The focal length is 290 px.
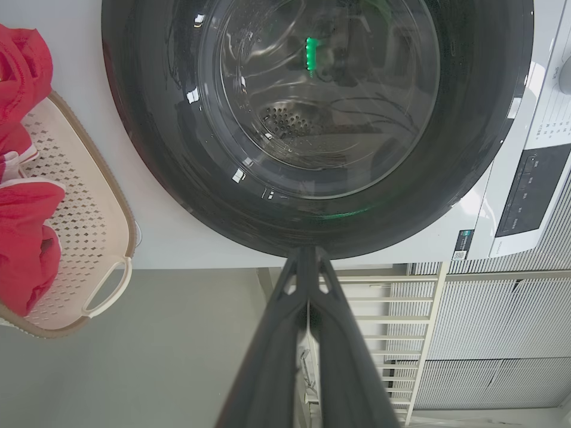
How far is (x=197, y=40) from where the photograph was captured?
40.9cm

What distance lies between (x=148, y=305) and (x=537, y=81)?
0.979 metres

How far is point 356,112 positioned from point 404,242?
28.2 cm

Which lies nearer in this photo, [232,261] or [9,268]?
[9,268]

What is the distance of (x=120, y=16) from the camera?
1.294 feet

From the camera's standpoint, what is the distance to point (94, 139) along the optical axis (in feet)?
1.523

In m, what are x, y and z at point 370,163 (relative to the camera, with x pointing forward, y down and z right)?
(0.466, -0.083, 0.139)

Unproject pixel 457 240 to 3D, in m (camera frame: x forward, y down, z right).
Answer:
(0.563, 0.053, 0.352)

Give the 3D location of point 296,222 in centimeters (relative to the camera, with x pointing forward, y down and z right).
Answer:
(50.7, 1.4, 2.0)

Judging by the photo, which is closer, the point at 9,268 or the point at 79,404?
the point at 9,268

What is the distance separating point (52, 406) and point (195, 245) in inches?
15.35

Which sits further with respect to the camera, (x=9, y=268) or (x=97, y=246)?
(x=97, y=246)

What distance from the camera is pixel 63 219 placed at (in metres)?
0.500

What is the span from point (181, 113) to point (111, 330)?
0.526 m

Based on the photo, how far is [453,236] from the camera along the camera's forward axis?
1.832ft

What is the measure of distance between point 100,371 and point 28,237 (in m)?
0.386

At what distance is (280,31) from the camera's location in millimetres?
397

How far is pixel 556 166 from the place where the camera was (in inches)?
19.56

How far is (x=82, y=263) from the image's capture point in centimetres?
51.7

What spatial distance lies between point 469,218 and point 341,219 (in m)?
0.268

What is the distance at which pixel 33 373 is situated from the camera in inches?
18.86
